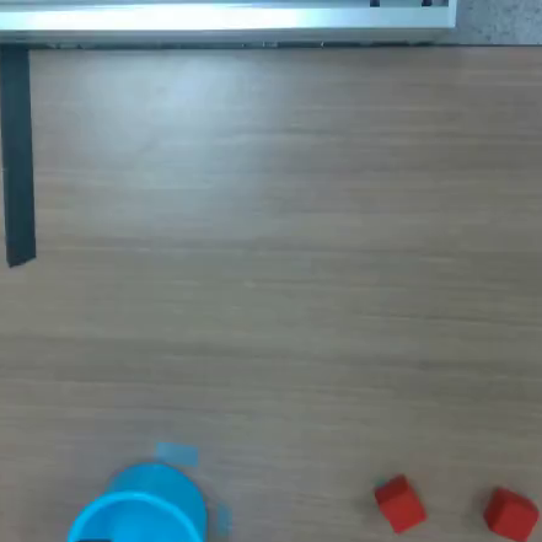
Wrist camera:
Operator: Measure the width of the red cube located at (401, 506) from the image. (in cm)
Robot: 2.6cm.
